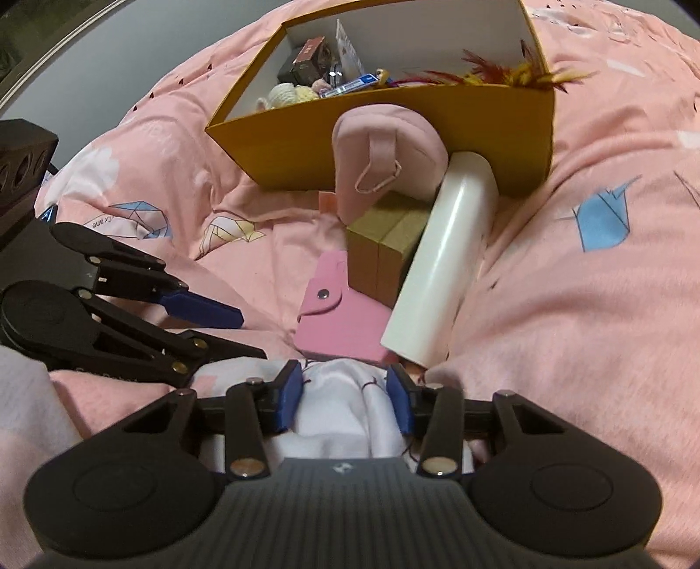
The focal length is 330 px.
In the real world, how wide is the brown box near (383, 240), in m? 0.048 meters
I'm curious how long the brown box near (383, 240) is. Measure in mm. 80 millimeters
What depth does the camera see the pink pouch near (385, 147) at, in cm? 19.2 centimeters
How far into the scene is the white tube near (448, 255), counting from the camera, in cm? 20.6 centimeters
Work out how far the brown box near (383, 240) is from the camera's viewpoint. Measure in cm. 21.1 centimeters
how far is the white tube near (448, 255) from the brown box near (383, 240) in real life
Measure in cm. 4.4 centimeters
